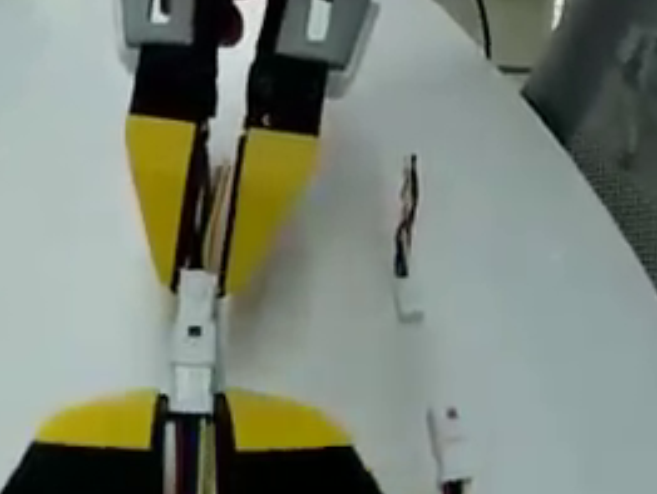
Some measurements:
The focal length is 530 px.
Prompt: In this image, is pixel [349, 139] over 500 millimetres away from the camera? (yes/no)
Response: no

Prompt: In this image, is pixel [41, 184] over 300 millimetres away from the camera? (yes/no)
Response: no

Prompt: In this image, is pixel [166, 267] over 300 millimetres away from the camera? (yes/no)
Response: no

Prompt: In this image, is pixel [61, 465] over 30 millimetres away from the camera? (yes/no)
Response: yes

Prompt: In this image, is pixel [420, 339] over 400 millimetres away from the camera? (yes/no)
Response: no

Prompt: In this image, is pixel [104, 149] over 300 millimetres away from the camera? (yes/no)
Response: no

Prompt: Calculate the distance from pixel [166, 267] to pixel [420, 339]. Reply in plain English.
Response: A string stretched from pixel [166, 267] to pixel [420, 339] would measure 94 millimetres.

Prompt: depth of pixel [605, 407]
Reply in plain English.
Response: Pixel [605, 407] has a depth from the camera of 169 millimetres.

